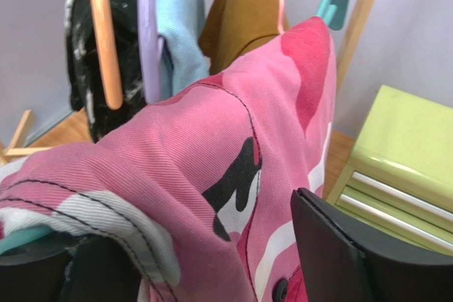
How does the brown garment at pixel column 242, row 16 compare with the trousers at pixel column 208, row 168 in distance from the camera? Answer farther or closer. farther
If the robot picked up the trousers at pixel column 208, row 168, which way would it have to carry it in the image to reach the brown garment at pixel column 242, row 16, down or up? up
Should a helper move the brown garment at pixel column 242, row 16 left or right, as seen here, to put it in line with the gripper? left
